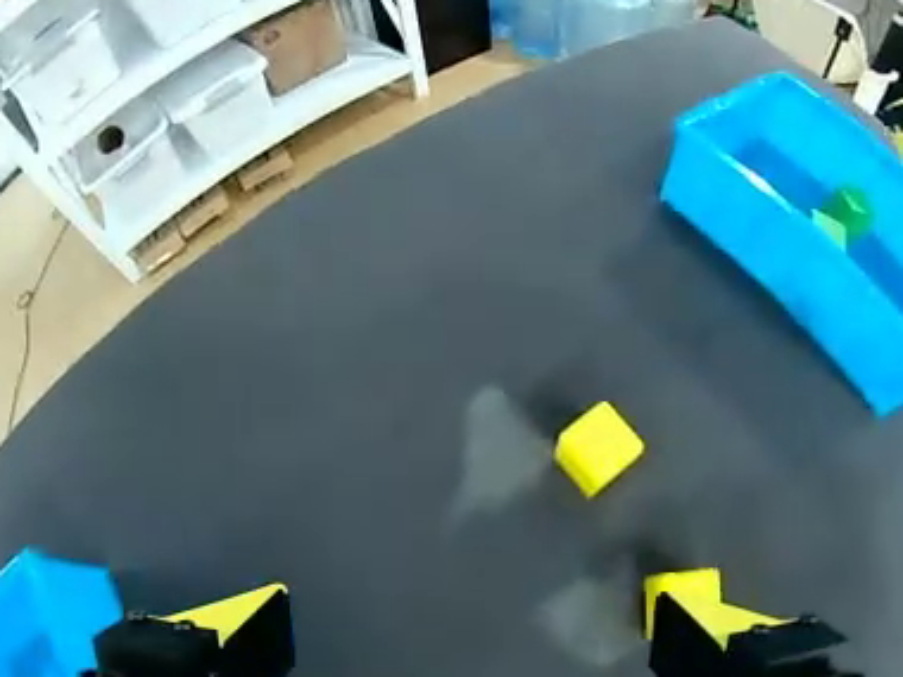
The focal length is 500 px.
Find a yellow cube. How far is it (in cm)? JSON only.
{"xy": [597, 447], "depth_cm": 22.7}
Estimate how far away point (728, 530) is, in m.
0.237
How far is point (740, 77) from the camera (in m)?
0.381
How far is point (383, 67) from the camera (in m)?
1.274
